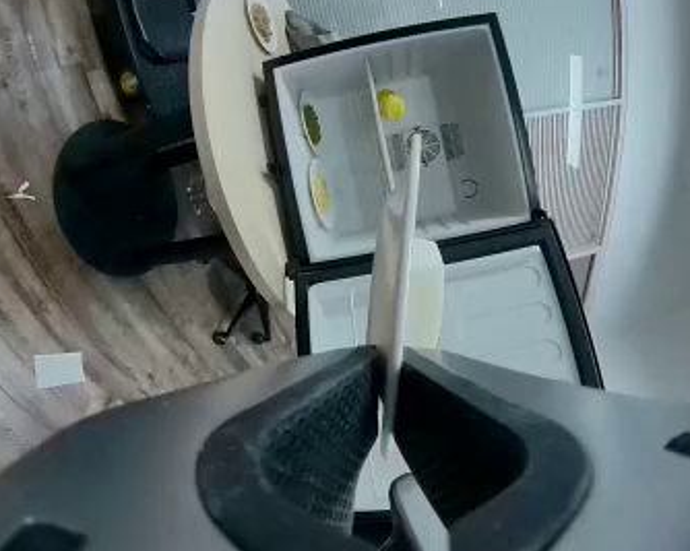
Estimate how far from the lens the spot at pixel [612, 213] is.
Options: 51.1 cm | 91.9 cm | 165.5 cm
165.5 cm
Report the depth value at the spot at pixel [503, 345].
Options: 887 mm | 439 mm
439 mm
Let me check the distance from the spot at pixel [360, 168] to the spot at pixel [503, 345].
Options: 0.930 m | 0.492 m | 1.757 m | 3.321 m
0.492 m
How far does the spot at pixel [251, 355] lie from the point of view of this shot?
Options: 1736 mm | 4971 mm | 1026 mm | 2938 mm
1736 mm
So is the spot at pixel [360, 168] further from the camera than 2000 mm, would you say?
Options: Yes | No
No
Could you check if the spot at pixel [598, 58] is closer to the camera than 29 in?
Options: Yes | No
No
